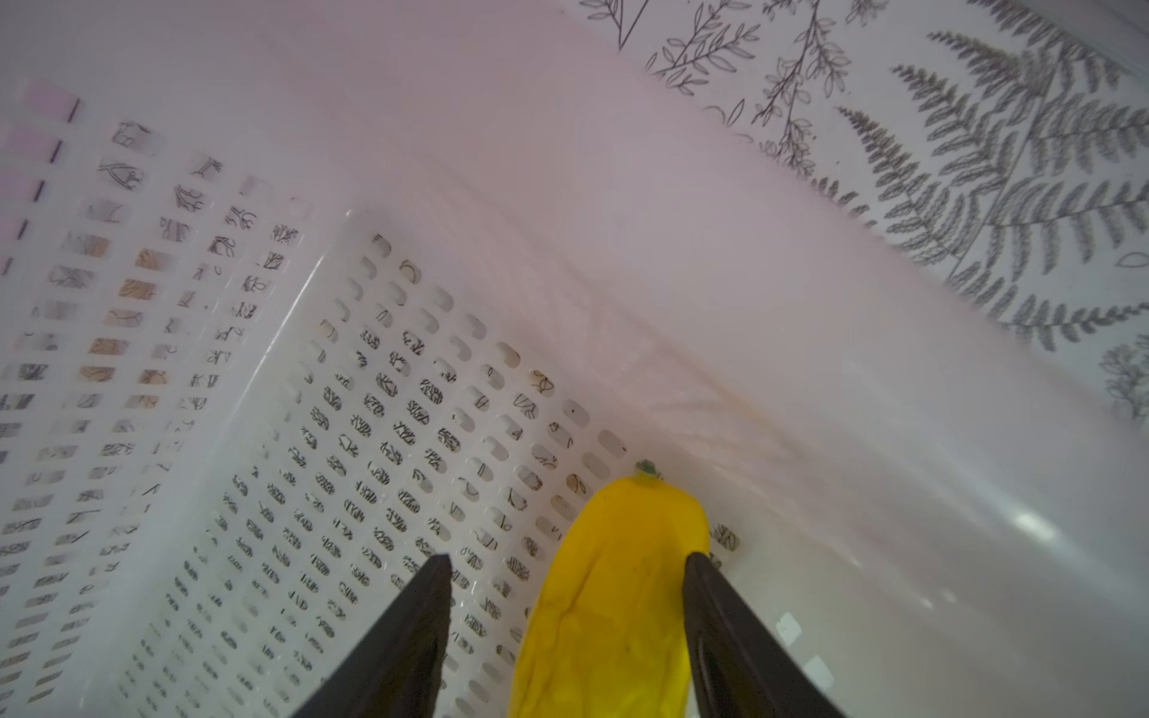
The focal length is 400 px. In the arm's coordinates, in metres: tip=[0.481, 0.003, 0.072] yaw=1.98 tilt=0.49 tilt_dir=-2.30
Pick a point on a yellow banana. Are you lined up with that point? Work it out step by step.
Yellow banana: at (604, 662)
Spot straight below the gripper: (575, 549)
Error right in the picture ≈ 0.009 m
Error up in the picture ≈ -0.019 m
Picture right, in the arm's axes = (cos(yaw), sin(yaw)) = (cos(1.98), sin(1.98)) = (-0.398, 0.917)
Picture up, in the arm's axes = (-sin(yaw), cos(yaw)) = (-0.917, -0.398)
Move = error right · picture right + error up · picture up = 0.009 · (-0.398, 0.917) + (-0.019) · (-0.917, -0.398) = (0.014, 0.016) m
Goal = tip + move = (0.481, 0.003) + (0.014, 0.016) = (0.495, 0.019) m
Length of the move = √(0.014² + 0.016²) = 0.021 m
Lined up (within 0.02 m)? 0.021 ≥ 0.02, so no
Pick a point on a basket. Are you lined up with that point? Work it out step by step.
Basket: at (368, 300)
Spot straight below the gripper: (575, 549)
Error right in the picture ≈ -0.090 m
Error up in the picture ≈ 0.066 m
Picture right, in the arm's axes = (cos(yaw), sin(yaw)) = (cos(1.98), sin(1.98)) = (-0.398, 0.917)
Picture up, in the arm's axes = (-sin(yaw), cos(yaw)) = (-0.917, -0.398)
Move = error right · picture right + error up · picture up = -0.090 · (-0.398, 0.917) + 0.066 · (-0.917, -0.398) = (-0.025, -0.109) m
Goal = tip + move = (0.481, 0.003) + (-0.025, -0.109) = (0.456, -0.106) m
Length of the move = √((-0.025)² + (-0.109)²) = 0.112 m
Lined up (within 0.02 m)? 0.112 ≥ 0.02, so no
